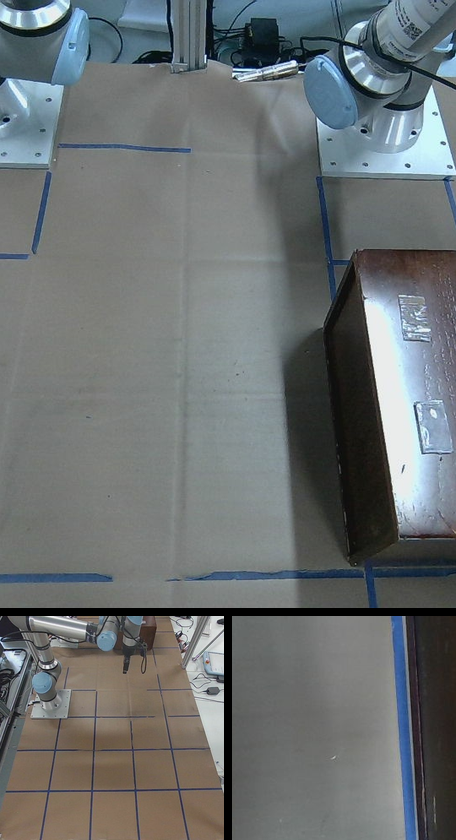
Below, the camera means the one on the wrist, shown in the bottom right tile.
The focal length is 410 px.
In this picture, how far from the camera is the spot at pixel 400,706 (inches)? No need to be exact.
Answer: 13
In this picture, how far from the camera is the spot at pixel 375,800 (inches)? No need to be exact.
Answer: 13
In this picture, how far from the camera is the spot at pixel 381,672 (inches)? No need to be exact.
Answer: 13
In this picture, how far from the camera is the spot at pixel 292,806 (inches)? No need to be exact.
Answer: 12
In this picture, how far from the camera is the spot at pixel 400,838 (inches)? No need to be exact.
Answer: 13
